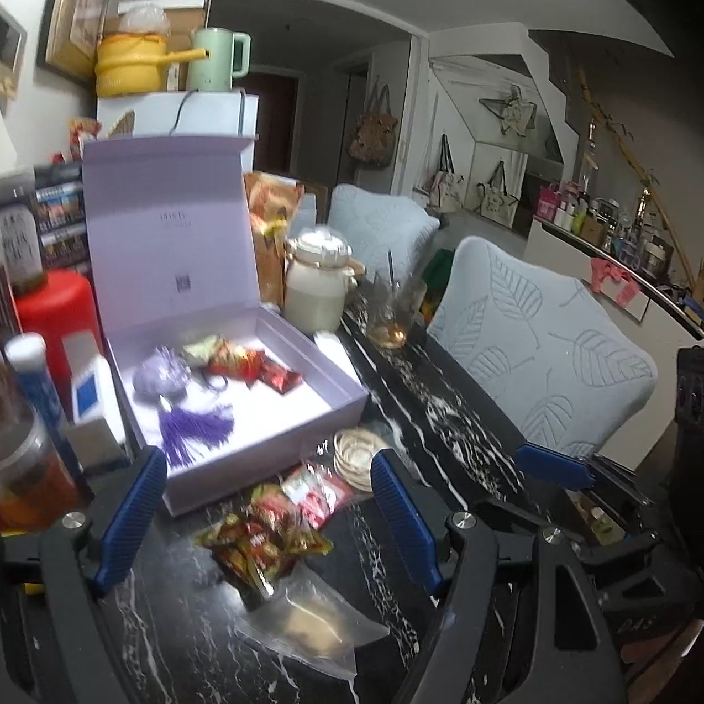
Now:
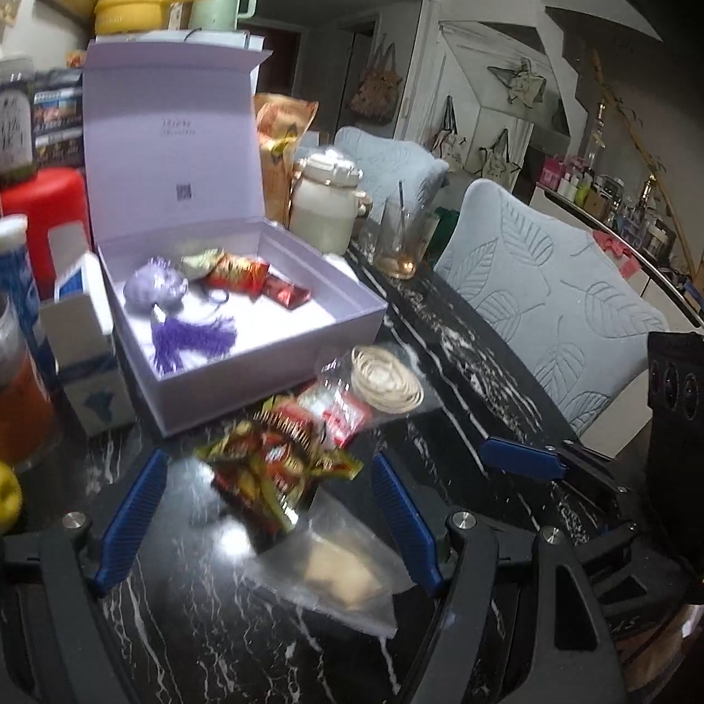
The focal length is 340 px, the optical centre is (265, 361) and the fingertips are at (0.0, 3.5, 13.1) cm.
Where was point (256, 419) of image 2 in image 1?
[242, 512]
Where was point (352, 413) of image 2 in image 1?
[331, 494]
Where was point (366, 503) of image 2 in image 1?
[341, 571]
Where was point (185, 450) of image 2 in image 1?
[190, 528]
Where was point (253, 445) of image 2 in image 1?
[240, 532]
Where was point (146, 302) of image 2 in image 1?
[153, 393]
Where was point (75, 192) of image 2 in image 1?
[84, 301]
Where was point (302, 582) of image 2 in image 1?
[281, 635]
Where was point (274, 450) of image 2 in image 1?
[256, 537]
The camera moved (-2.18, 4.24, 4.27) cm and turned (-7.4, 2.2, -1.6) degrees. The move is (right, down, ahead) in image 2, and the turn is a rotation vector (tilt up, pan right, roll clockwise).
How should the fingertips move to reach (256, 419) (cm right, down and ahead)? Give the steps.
Match in image 1: (242, 512)
Lens distortion: too large to triangulate
Depth ~ 18.8 cm
Right of the camera = (x - centre x) * depth / focal length = (256 - 265) * 18.8 / 340 = -0.5 cm
Down from the camera = (y - centre y) * depth / focal length = (419 - 361) * 18.8 / 340 = 3.2 cm
Offset = (right, down, depth) - fingertips = (-0.5, 3.2, 18.8) - (0.0, 3.5, 13.1) = (-0.5, -0.3, 5.7) cm
Between the fingers? no
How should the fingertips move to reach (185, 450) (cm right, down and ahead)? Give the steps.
Match in image 1: (190, 528)
Lens distortion: too large to triangulate
Depth ~ 23.2 cm
Right of the camera ~ -5.6 cm
Down from the camera ~ 6.4 cm
Offset = (right, down, depth) - fingertips = (-5.6, 6.4, 23.2) - (0.0, 3.5, 13.1) = (-5.6, 2.9, 10.1) cm
Between the fingers? no
